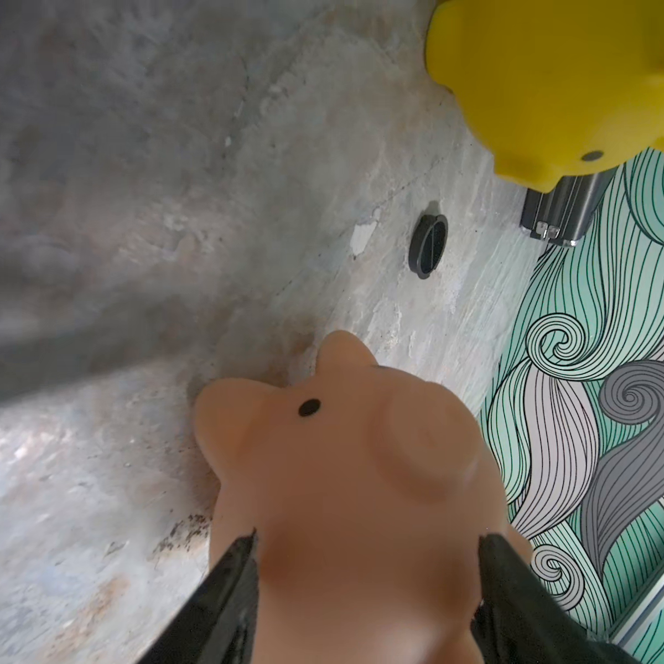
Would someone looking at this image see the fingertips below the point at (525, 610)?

No.

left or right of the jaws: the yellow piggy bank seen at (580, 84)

Should be right.

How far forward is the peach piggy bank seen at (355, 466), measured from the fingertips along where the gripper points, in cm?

Roughly 1.6 cm ahead of the tips.

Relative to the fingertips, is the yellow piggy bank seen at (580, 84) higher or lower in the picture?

The yellow piggy bank seen at (580, 84) is higher in the picture.

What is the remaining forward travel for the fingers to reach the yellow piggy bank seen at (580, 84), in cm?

8.9 cm more.

